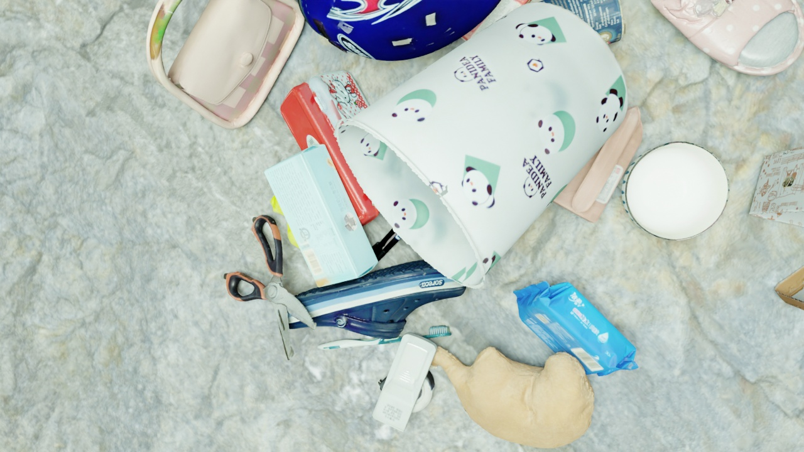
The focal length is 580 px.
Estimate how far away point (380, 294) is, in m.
0.71
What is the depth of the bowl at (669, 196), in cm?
70.4
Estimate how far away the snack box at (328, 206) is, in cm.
73.9
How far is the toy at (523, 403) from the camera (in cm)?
74.7
